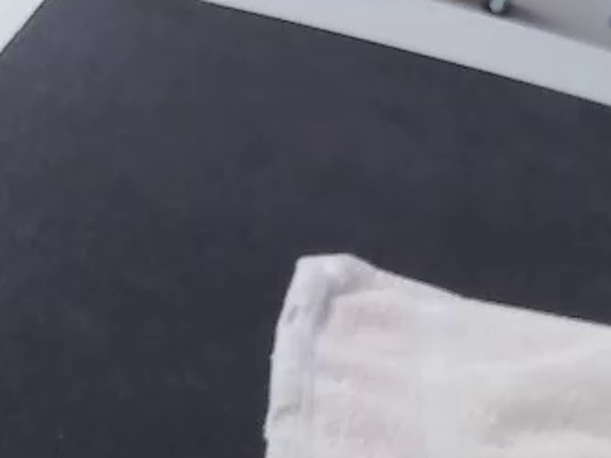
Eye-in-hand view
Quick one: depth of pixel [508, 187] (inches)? ~26.5in
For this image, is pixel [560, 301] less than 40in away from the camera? yes
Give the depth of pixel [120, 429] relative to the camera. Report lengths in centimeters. ~38.5cm
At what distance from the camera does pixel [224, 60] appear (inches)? ~29.4in
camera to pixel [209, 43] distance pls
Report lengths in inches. ~30.2in
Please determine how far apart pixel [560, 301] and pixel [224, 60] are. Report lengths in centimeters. ~32.4cm
